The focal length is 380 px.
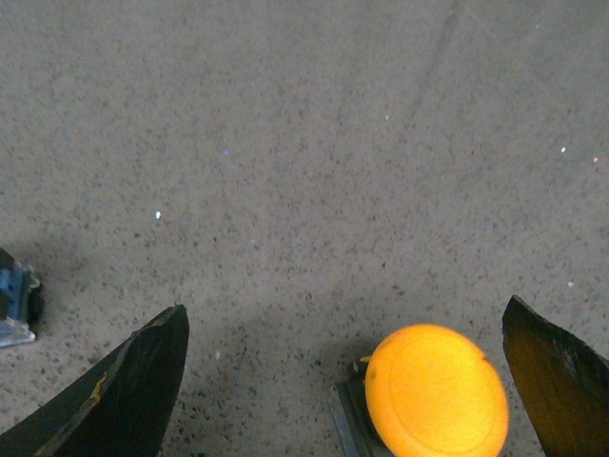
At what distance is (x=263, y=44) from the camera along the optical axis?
330 millimetres

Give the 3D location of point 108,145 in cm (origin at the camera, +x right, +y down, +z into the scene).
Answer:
(-12.2, -5.6, 23.7)

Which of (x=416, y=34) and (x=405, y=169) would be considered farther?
(x=416, y=34)

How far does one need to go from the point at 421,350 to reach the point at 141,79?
10.78 inches

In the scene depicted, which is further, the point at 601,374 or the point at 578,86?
the point at 578,86

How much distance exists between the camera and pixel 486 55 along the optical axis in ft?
1.191

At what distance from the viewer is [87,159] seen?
0.227 metres

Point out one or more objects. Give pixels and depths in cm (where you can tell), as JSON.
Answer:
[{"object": "blue-grey block", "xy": [12, 307]}, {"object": "yellow cap", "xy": [438, 390], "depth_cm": 10.3}]

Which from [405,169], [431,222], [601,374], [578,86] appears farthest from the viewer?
[578,86]

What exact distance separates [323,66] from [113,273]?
0.237 metres

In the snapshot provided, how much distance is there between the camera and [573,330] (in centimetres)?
19.7

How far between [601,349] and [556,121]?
19.9 cm

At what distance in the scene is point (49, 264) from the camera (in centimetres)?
18.4

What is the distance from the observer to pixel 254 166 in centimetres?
24.1

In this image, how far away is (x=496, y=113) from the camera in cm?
30.6

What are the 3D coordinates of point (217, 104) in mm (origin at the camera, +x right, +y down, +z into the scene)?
(-62, -94, 273)

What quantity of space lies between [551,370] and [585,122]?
0.319 m

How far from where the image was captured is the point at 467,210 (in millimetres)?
239
